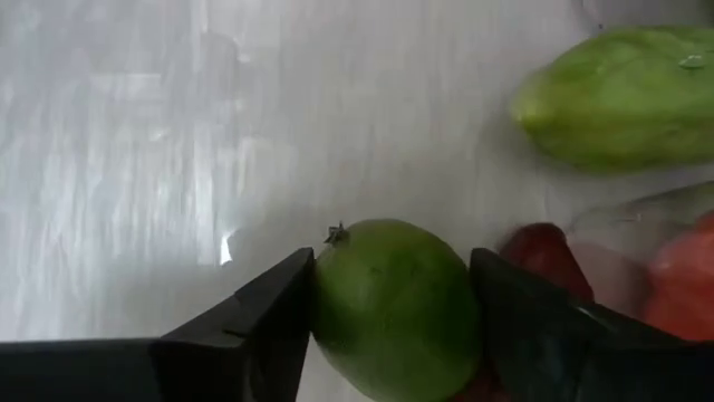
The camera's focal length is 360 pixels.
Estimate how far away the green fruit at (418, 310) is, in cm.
9.2
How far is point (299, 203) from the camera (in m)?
0.12
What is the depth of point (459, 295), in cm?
9.0
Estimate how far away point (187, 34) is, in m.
0.12
